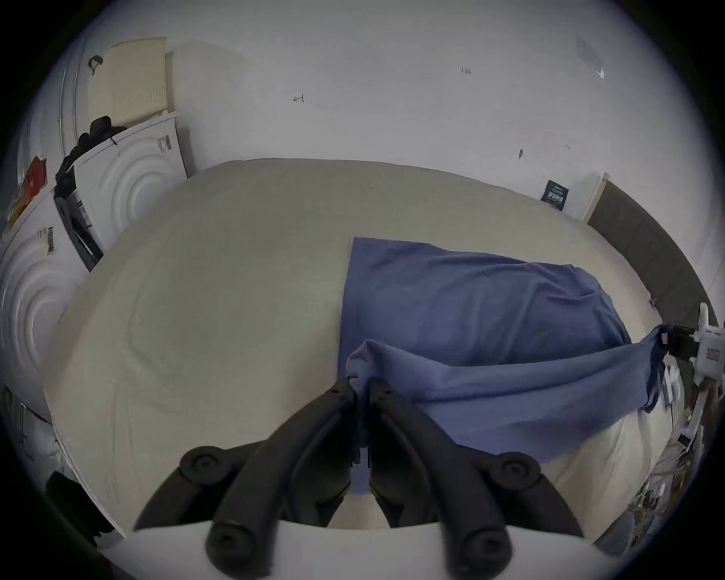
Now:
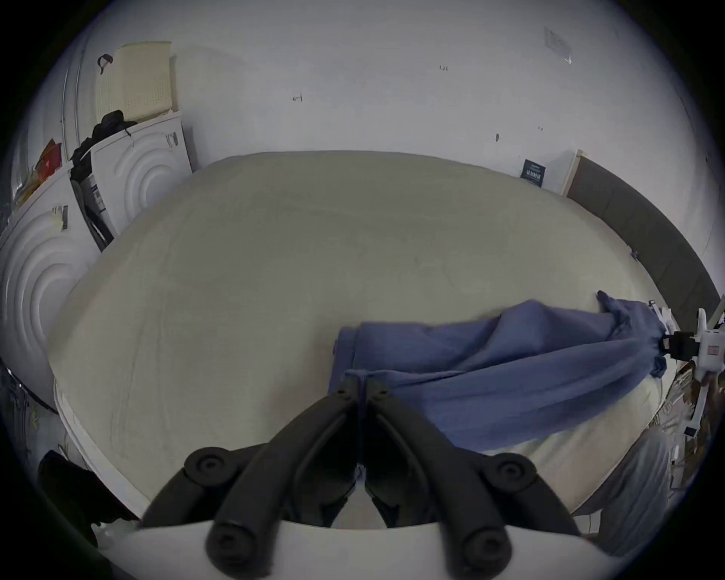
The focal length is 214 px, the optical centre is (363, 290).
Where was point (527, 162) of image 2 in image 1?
[550, 183]
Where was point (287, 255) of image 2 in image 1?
[244, 352]
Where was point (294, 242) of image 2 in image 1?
[254, 329]
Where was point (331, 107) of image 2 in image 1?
[336, 110]
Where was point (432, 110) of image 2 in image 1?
[450, 119]
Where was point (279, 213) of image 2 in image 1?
[247, 272]
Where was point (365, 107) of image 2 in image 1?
[374, 112]
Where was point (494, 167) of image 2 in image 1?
[514, 187]
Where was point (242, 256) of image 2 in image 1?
[200, 340]
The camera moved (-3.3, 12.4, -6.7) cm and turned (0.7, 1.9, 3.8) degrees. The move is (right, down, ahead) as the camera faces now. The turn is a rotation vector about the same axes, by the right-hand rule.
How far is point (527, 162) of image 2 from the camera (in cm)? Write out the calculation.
Same point in image 1: (550, 183)
Lens distortion: too large to triangulate
Depth ≈ 81.2 cm
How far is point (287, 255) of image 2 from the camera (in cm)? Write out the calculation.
Same point in image 1: (244, 352)
Lens distortion: too large to triangulate
Depth ≈ 26.8 cm
